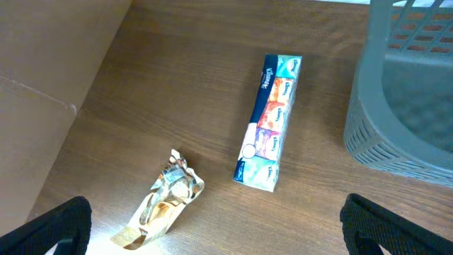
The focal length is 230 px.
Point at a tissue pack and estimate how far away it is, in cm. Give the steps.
Pixel: (268, 124)
Edges: (253, 187), (281, 55)
Size in the image = √((281 − 253)² + (187 − 55)²) = 135 px
Physical size ≈ 26.6 cm
Distance from the camera = focal length × physical size / size in the image = 230 × 26.6 / 135 = 45.3 cm
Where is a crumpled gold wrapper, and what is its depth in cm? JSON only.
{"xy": [167, 202], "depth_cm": 45.0}
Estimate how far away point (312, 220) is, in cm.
41.9
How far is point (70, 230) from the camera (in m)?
0.082
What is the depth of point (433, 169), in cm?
16.7
